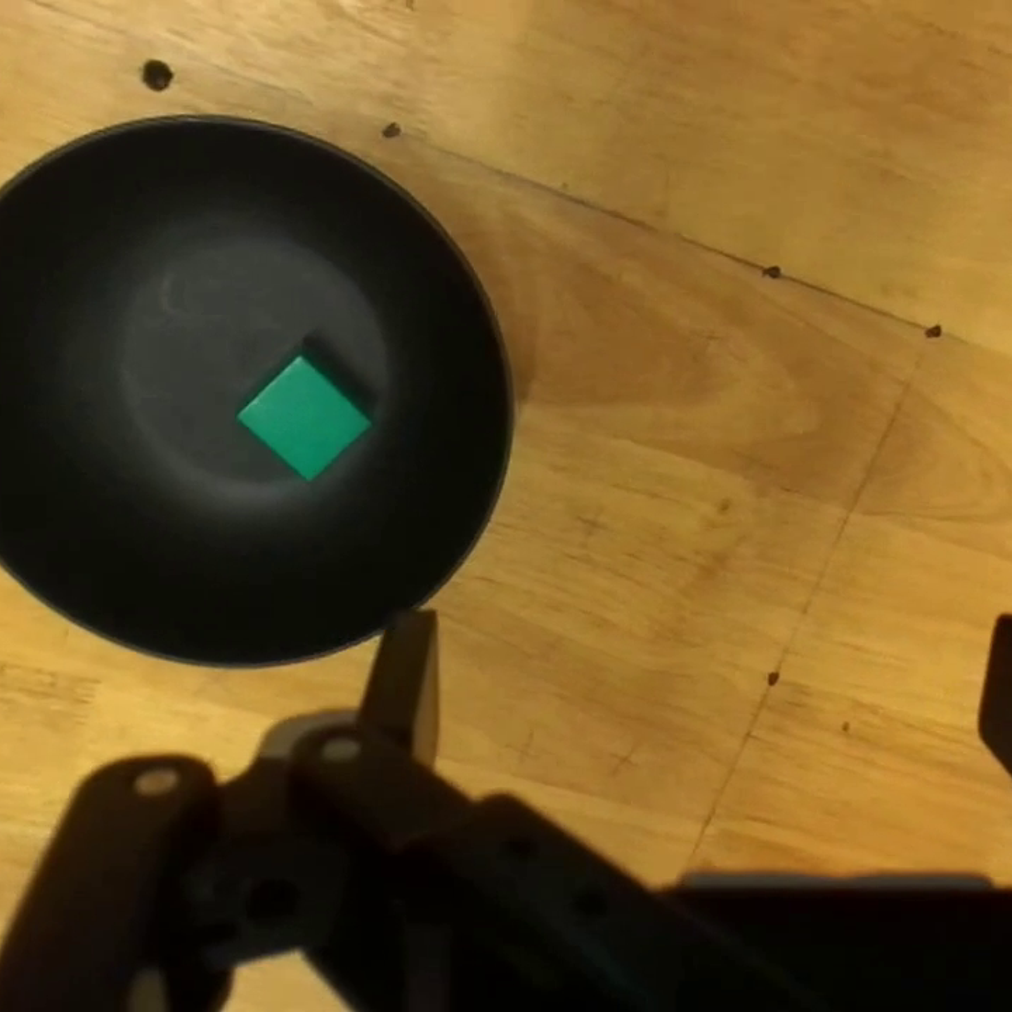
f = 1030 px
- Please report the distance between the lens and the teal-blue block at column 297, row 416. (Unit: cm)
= 34.8
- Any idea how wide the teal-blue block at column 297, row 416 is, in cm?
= 3.3
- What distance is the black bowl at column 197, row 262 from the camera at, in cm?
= 34.9
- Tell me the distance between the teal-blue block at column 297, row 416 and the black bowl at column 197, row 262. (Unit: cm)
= 6.3
